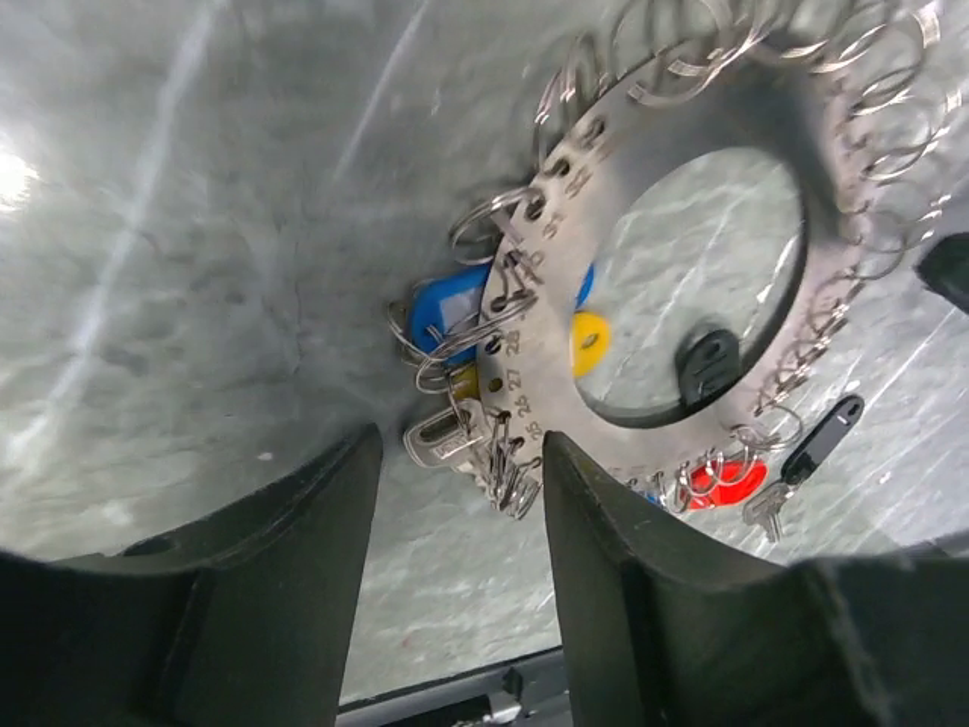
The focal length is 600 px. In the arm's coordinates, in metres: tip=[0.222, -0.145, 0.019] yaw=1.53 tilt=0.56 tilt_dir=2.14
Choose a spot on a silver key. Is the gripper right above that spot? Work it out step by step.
Silver key: at (762, 511)
Where the gripper would land: (441, 413)
Offset right in the picture ≈ 0.155 m
Offset up in the picture ≈ -0.107 m
Picture right, in the arm's axes = (cos(yaw), sin(yaw)) = (cos(1.53), sin(1.53)) = (0.041, 0.999)
Picture up, in the arm's axes = (-sin(yaw), cos(yaw)) = (-0.999, 0.041)
Move = offset right × picture right + offset up × picture up = 0.155 × (0.041, 0.999) + (-0.107) × (-0.999, 0.041) = (0.113, 0.150) m
New position = tip + move = (0.222, -0.145) + (0.113, 0.150) = (0.335, 0.005) m
Distance to move = √(0.113² + 0.150²) = 0.188 m
Lined up (within 0.02 m)? 0.188 ≥ 0.02, so no
